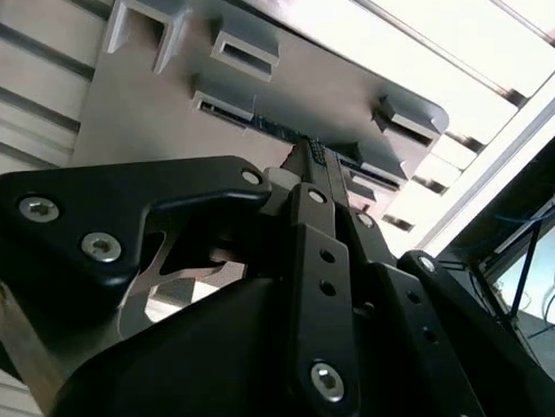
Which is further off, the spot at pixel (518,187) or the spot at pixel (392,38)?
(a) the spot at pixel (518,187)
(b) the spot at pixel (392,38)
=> (a) the spot at pixel (518,187)
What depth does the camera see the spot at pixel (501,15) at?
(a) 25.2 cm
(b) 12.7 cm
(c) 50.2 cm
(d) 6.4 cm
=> (a) 25.2 cm
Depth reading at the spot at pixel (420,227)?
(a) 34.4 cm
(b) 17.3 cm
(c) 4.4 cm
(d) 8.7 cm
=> (a) 34.4 cm
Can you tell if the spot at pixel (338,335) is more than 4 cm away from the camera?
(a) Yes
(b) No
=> (a) Yes
